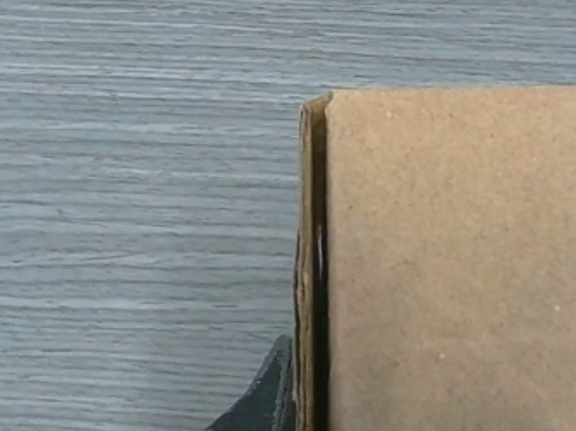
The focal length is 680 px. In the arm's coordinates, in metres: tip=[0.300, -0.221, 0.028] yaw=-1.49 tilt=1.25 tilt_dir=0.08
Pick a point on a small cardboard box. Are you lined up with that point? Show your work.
Small cardboard box: pixel (542, 268)
Spot straight below the gripper: (325, 362)
Offset right in the image ≈ 0.025 m
Offset up in the image ≈ -0.008 m (measured in the arm's xy plane; from this camera angle, the point appears above the landing spot)
Image right, in the arm's axes = (cos(yaw), sin(yaw)) = (cos(-1.49), sin(-1.49)) = (0.081, -0.997)
Image up, in the arm's axes = (-sin(yaw), cos(yaw)) = (0.997, 0.081)
Move = offset right × image right + offset up × image up = 0.025 × (0.081, -0.997) + (-0.008) × (0.997, 0.081) = (-0.006, -0.026) m
New position = tip + move = (0.300, -0.221) + (-0.006, -0.026) = (0.294, -0.247) m
Distance to move = √((-0.006)² + (-0.026)²) = 0.027 m
Lined up (within 0.02 m)? 0.027 ≥ 0.02, so no
